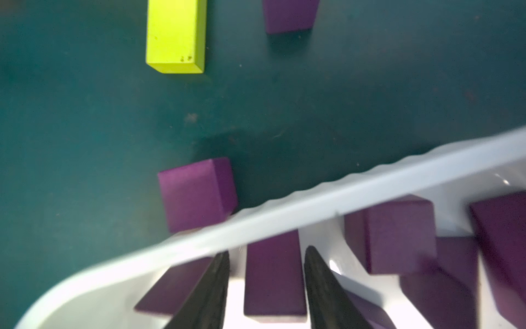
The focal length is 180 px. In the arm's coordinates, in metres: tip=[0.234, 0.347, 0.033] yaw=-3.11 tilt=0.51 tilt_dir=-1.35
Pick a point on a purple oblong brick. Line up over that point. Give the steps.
Purple oblong brick: pixel (274, 290)
Going straight down, the gripper lands at: (263, 261)
Offset right in the picture ≈ 0.007 m
Offset up in the picture ≈ -0.003 m
Picture right, in the arm's axes = (cos(yaw), sin(yaw)) = (cos(-3.11), sin(-3.11)) = (-1.000, -0.032)
Picture up, in the arm's axes = (-sin(yaw), cos(yaw)) = (0.032, -1.000)
Move = offset right × picture right + offset up × picture up = 0.007 × (-1.000, -0.032) + (-0.003) × (0.032, -1.000) = (-0.007, 0.003) m
New position = tip + move = (0.234, 0.347) + (-0.007, 0.003) = (0.227, 0.350) m
Length of the move = √((-0.007)² + 0.003²) = 0.008 m
Lined up before moving (within 0.02 m)? 0.008 < 0.02, so yes
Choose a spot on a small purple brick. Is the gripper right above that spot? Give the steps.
Small purple brick: pixel (389, 231)
Going straight down, the gripper lands at: (263, 261)
Offset right in the picture ≈ 0.057 m
Offset up in the picture ≈ 0.020 m
Picture right, in the arm's axes = (cos(yaw), sin(yaw)) = (cos(-3.11), sin(-3.11)) = (-1.000, -0.032)
Picture up, in the arm's axes = (-sin(yaw), cos(yaw)) = (0.032, -1.000)
Move = offset right × picture right + offset up × picture up = 0.057 × (-1.000, -0.032) + 0.020 × (0.032, -1.000) = (-0.056, -0.022) m
New position = tip + move = (0.234, 0.347) + (-0.056, -0.022) = (0.178, 0.325) m
Length of the move = √((-0.056)² + (-0.022)²) = 0.060 m
Lined up (within 0.02 m)? 0.060 ≥ 0.02, so no
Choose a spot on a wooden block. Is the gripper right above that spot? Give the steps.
Wooden block: pixel (176, 34)
Going straight down, the gripper lands at: (263, 261)
Offset right in the picture ≈ -0.053 m
Offset up in the picture ≈ 0.118 m
Picture right, in the arm's axes = (cos(yaw), sin(yaw)) = (cos(-3.11), sin(-3.11)) = (-1.000, -0.032)
Picture up, in the arm's axes = (-sin(yaw), cos(yaw)) = (0.032, -1.000)
Move = offset right × picture right + offset up × picture up = -0.053 × (-1.000, -0.032) + 0.118 × (0.032, -1.000) = (0.057, -0.116) m
New position = tip + move = (0.234, 0.347) + (0.057, -0.116) = (0.291, 0.231) m
Length of the move = √(0.057² + (-0.116)²) = 0.129 m
Lined up (within 0.02 m)? 0.129 ≥ 0.02, so no
